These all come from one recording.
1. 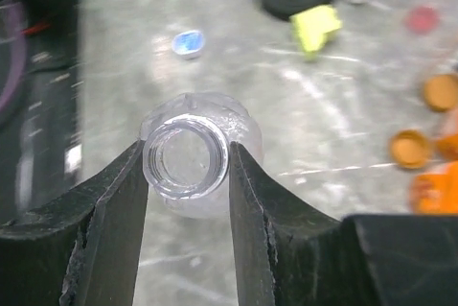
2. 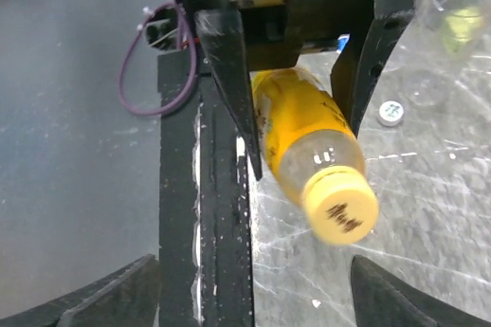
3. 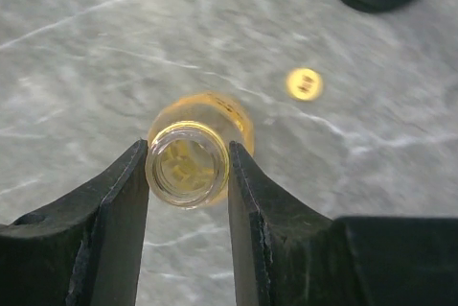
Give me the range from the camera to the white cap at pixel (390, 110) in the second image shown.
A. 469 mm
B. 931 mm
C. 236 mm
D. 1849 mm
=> A.
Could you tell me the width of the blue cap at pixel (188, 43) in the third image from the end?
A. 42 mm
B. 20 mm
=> A.
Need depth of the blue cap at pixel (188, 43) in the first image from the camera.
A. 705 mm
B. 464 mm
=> B.
